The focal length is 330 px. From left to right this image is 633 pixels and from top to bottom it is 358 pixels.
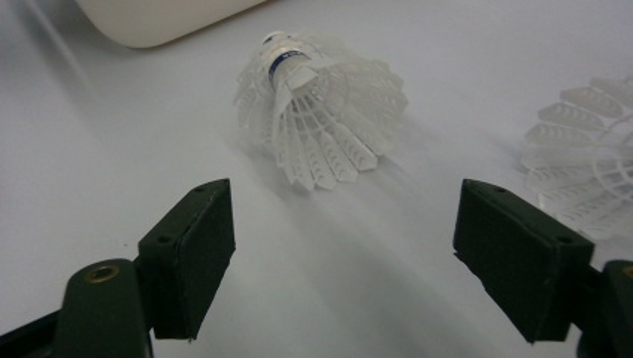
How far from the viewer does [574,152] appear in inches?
6.40

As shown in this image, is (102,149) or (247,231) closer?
(247,231)

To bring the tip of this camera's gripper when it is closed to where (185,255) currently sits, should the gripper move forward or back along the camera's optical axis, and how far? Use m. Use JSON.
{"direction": "back", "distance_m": 0.045}

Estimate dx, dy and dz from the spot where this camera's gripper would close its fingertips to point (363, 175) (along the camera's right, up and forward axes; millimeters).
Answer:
(15, 8, 50)

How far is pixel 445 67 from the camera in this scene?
209 mm

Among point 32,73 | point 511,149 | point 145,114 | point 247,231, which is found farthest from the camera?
point 32,73

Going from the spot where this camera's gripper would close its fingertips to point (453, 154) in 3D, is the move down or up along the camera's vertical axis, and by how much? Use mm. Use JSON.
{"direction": "up", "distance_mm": 19}

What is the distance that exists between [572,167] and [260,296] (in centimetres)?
16.2

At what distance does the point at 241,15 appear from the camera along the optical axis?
248mm

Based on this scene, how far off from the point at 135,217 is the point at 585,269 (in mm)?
164

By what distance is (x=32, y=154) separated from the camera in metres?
0.175

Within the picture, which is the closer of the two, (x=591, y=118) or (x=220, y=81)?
(x=591, y=118)

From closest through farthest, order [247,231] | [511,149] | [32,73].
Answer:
[247,231]
[511,149]
[32,73]

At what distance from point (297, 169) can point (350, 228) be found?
0.134 feet

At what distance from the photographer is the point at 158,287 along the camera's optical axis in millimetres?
66

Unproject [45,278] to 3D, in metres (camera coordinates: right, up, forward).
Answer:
(-0.114, -0.042, 0.136)

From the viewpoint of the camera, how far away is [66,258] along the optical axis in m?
0.141

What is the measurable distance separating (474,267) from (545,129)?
108mm

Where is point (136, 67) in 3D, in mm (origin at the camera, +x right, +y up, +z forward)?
(-120, 74, 215)

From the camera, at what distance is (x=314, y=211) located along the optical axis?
0.152 meters

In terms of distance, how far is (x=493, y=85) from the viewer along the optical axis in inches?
7.82

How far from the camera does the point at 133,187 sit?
6.36 inches

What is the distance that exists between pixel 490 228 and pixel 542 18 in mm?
239

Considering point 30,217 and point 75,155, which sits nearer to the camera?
point 30,217

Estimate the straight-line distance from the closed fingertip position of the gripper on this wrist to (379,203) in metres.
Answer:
0.047

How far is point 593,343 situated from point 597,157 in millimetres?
141

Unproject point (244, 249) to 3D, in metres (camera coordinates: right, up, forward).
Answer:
(-0.031, -0.031, 0.142)
